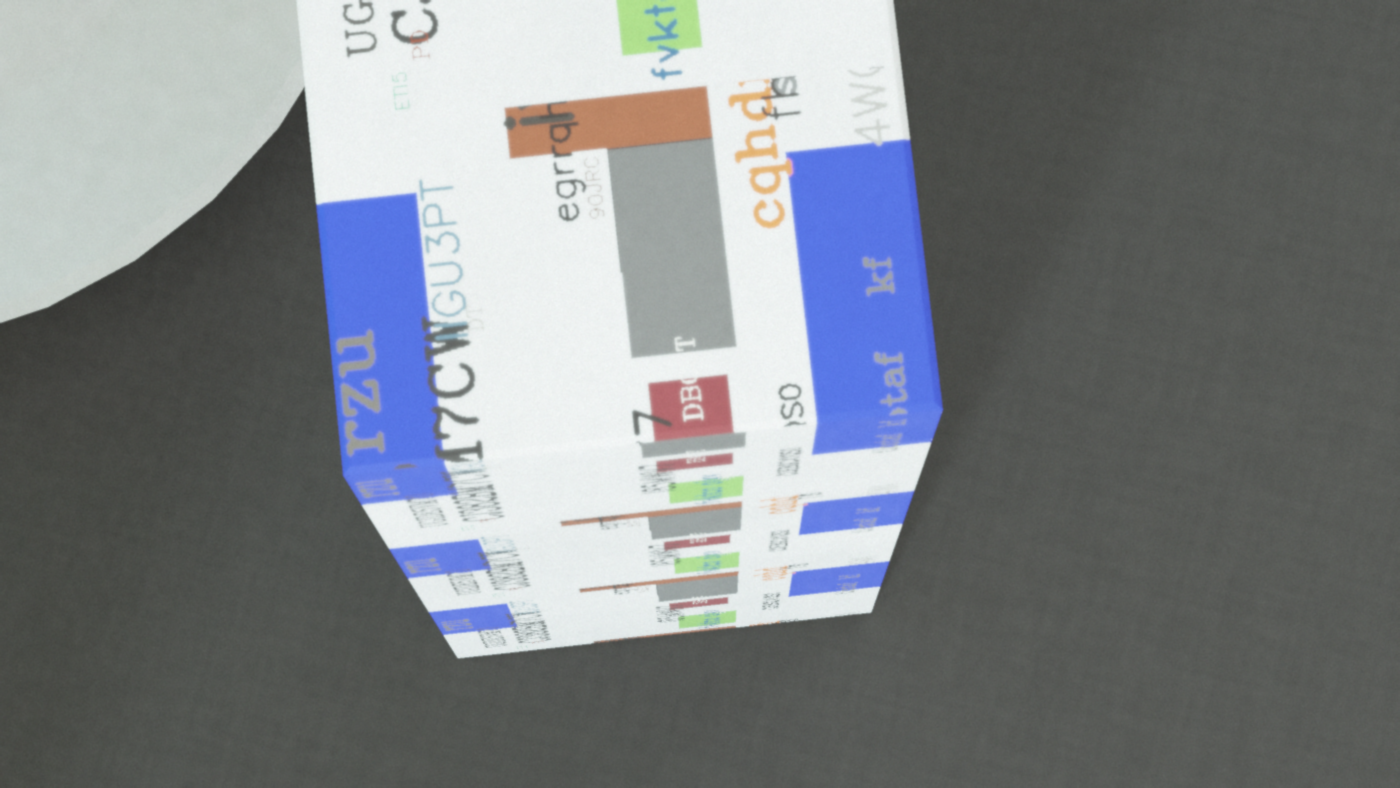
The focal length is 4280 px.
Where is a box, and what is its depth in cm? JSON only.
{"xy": [622, 306], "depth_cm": 47.6}
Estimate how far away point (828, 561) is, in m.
0.61
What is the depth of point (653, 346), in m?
0.47
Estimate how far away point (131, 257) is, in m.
0.67
